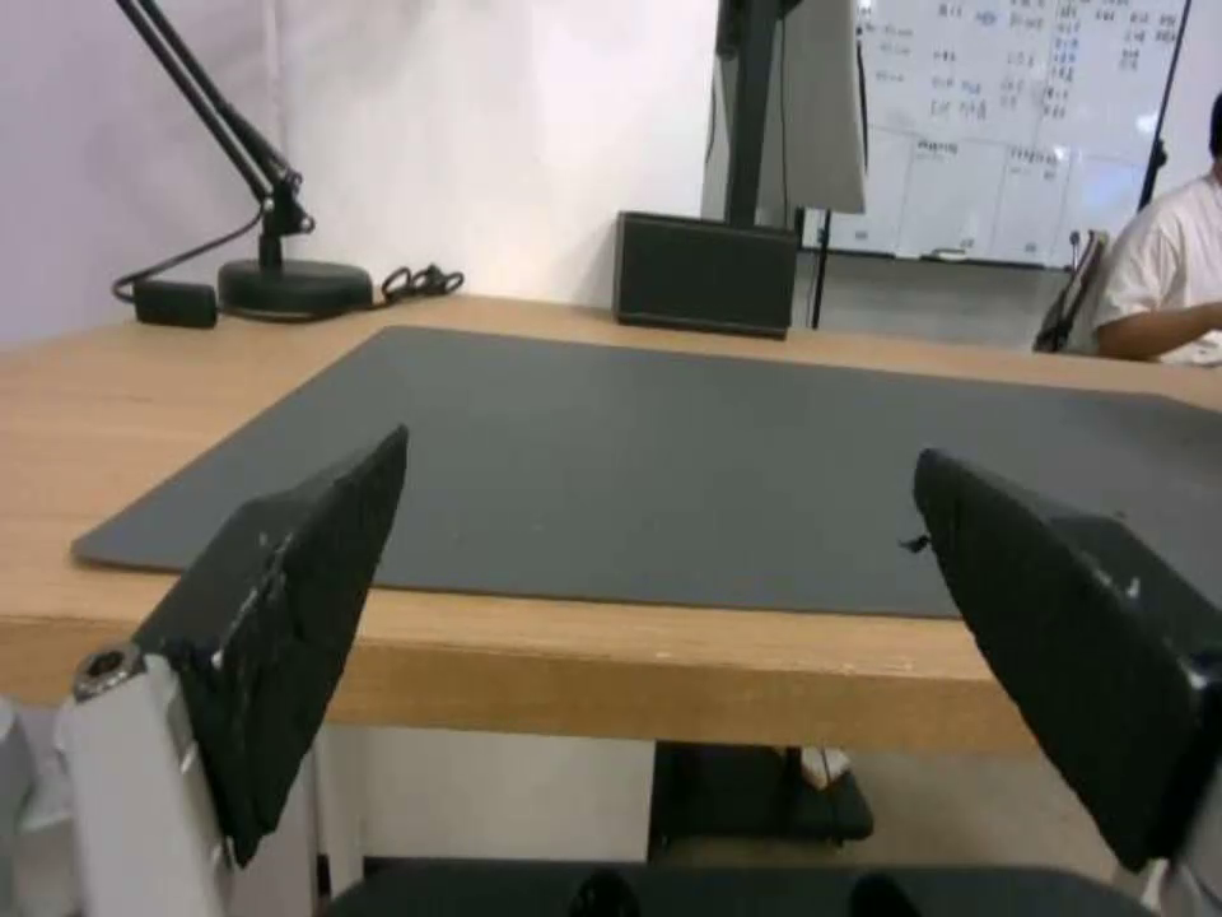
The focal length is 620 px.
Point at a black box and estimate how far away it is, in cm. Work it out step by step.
Location: (702, 275)
Endpoints: (616, 266), (793, 283)
Size in pixels = √((793 - 616)² + (283 - 266)²) = 178 px
Actual size ≈ 21.2 cm
Depth = focal length · actual size / size in pixels = 620 · 21.2 / 178 = 73.8 cm
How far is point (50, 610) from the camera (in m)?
0.220
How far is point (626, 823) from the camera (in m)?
1.086
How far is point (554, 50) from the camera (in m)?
0.786
